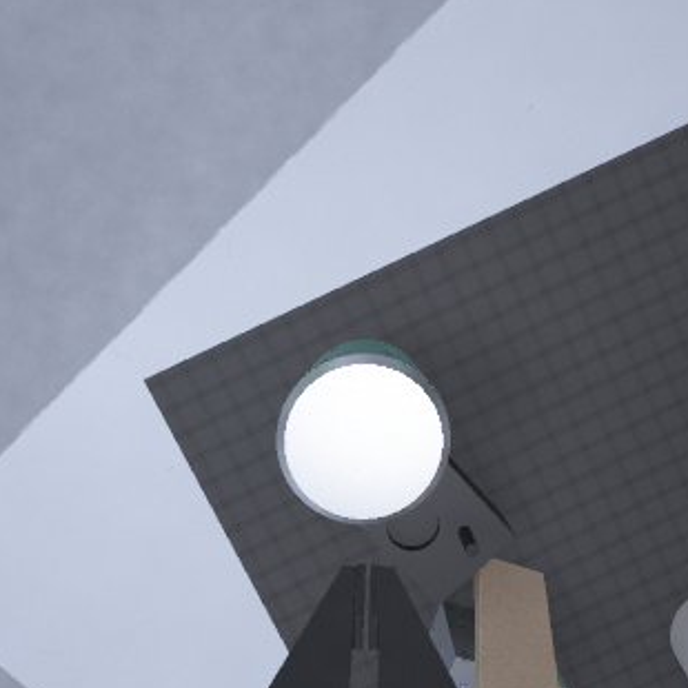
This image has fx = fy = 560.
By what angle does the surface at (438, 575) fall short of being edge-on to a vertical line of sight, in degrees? 90 deg
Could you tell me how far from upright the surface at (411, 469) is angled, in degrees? 90 deg
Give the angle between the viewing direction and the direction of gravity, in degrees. 5 deg
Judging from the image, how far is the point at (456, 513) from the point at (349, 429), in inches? 4 inches
